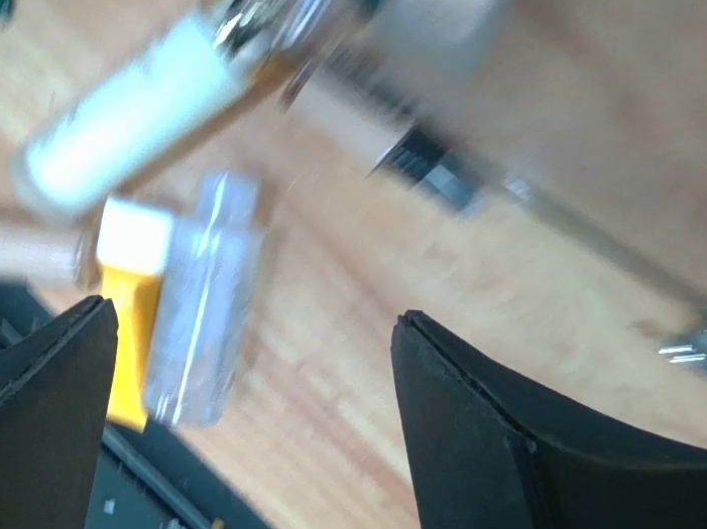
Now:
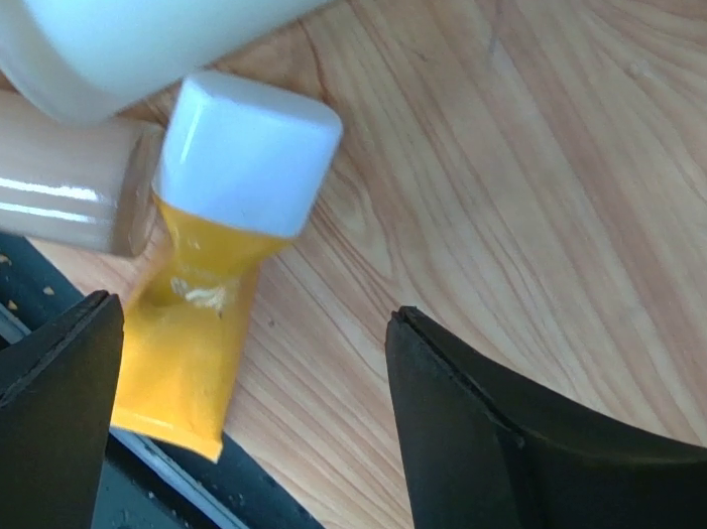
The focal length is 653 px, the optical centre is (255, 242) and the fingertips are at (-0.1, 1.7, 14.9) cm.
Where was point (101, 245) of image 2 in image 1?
[71, 285]
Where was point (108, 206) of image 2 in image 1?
[72, 263]
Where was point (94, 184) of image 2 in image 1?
[65, 254]
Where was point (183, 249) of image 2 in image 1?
[107, 284]
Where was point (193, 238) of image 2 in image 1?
[111, 278]
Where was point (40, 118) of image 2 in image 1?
[42, 229]
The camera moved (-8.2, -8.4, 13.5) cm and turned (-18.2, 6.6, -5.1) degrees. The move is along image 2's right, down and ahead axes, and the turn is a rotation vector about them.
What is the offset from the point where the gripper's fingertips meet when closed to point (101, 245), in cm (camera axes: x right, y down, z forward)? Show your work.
Match in image 1: (71, 285)
Lens distortion: small
Without the rotation = (71, 285) rotated by (18.2, -6.6, 5.1) degrees = (-16, 50)
Disparity in y = 50 − 245 = -195 px
Pixels from centre = 50 − 242 = -192 px
Depth = (focal length × move down − pixels from centre × move ahead) ÷ disparity = (653 × (-8.4) − (-192) × 13.5) ÷ (-195) = (-5485.2 − (-2592)) ÷ (-195) = -2893.2 ÷ (-195) = 14.8 cm
Right of the camera = (x − centre x) × depth ÷ focal length = (101 − 255) × 14.8 ÷ 653 = -3.5 cm
Down from the camera = (y − centre y) × depth ÷ focal length = (245 − 242) × 14.8 ÷ 653 = 0.1 cm
Offset = (right, down, depth) − fingertips = (-3.5, 0.1, 14.8) − (-0.1, 1.7, 14.9) = (-3.4, -1.6, -0.1) cm
If I closed now, would that point be between the fingertips? maybe
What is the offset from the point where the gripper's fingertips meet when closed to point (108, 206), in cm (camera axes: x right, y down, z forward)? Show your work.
Match in image 1: (72, 263)
Lens distortion: small
Without the rotation = (72, 263) rotated by (18.2, -6.6, 5.1) degrees = (-15, 25)
Disparity in y = 25 − 206 = -181 px
Pixels from centre = 25 − 242 = -217 px
Depth = (focal length × move down − pixels from centre × move ahead) ÷ disparity = (653 × (-8.4) − (-217) × 13.5) ÷ (-181) = (-5485.2 − (-2929.5)) ÷ (-181) = -2555.7 ÷ (-181) = 14.1 cm
Right of the camera = (x − centre x) × depth ÷ focal length = (108 − 255) × 14.1 ÷ 653 = -3.2 cm
Down from the camera = (y − centre y) × depth ÷ focal length = (206 − 242) × 14.1 ÷ 653 = -0.8 cm
Offset = (right, down, depth) − fingertips = (-3.2, -0.8, 14.1) − (-0.1, 1.7, 14.9) = (-3.1, -2.5, -0.8) cm
If I closed now, would that point be between the fingertips? no
